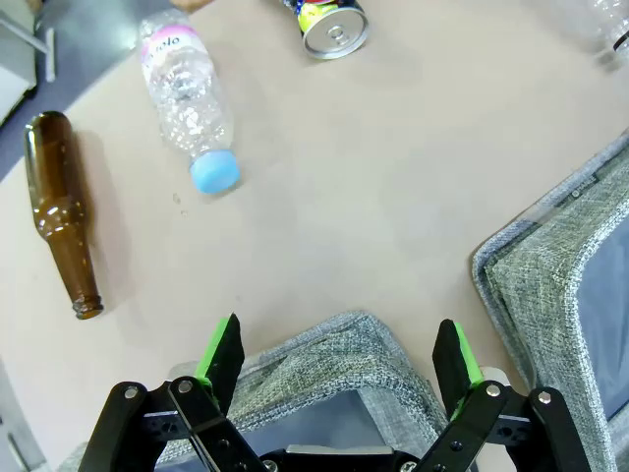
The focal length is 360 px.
The spot at column 260, row 195 vs the spot at column 171, row 411, which is nearer the lens? Tell me briefly.
The spot at column 171, row 411, it seems.
The spot at column 422, row 430 vs the plastic bottle @ column 192, row 109, which is nearer the lens? Tell me briefly.
The spot at column 422, row 430, it seems.
The spot at column 428, row 134 vs the spot at column 439, row 369, which is nearer the lens? Tell me briefly.
The spot at column 439, row 369, it seems.
how far is the plastic bottle @ column 192, row 109 from the spot at column 467, row 60 in real life
In m, please. Tell me briefly.
~0.21 m
How far into the scene is the spot at column 467, row 60, counting from the camera (m)? Tell me briefly.
Maybe 0.24 m.
Length of the straight line joining the spot at column 260, row 195 and the spot at column 261, row 332 (m)? Answer in a sentence.
It comes to 0.10 m.
